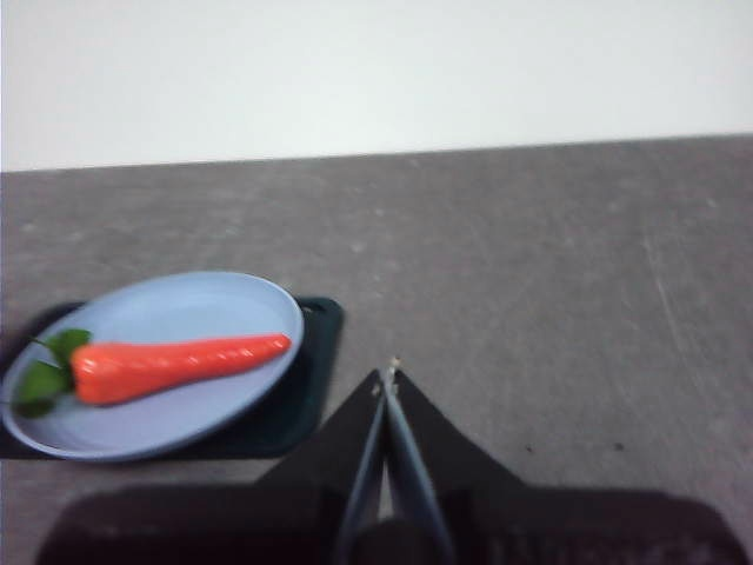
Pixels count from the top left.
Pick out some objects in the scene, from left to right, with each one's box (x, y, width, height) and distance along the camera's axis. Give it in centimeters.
- black tray: [0, 297, 344, 163], 35.5 cm
- light blue plate: [2, 272, 302, 189], 45.1 cm
- orange toy carrot: [71, 333, 220, 72], 34.3 cm

